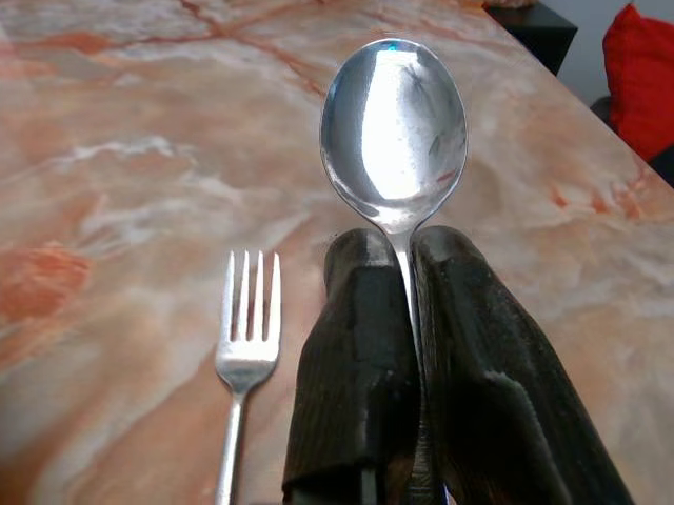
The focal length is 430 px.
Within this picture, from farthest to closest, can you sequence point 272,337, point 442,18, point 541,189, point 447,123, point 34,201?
point 442,18 → point 541,189 → point 34,201 → point 272,337 → point 447,123

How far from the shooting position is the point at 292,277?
0.185 metres

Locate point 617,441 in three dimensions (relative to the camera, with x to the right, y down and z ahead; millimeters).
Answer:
(98, 67, 147)

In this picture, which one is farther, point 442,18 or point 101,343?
point 442,18

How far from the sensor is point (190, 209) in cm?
21.4

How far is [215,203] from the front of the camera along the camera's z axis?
8.61 inches

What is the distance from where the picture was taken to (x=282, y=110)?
11.56 inches

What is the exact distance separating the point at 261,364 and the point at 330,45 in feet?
1.079

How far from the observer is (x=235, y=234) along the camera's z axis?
0.204 meters

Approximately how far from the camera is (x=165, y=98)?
29.6cm

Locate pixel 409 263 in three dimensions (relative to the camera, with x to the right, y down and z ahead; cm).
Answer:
(1.7, 0.4, 10.1)

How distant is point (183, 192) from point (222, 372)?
114mm

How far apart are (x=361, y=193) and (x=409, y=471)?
0.071 metres

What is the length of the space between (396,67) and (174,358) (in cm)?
12.5

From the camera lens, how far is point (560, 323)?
0.181m

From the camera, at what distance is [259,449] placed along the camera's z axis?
133 millimetres

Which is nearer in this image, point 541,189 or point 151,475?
point 151,475

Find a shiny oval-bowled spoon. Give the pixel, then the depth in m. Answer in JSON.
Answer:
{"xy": [394, 126], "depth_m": 0.117}
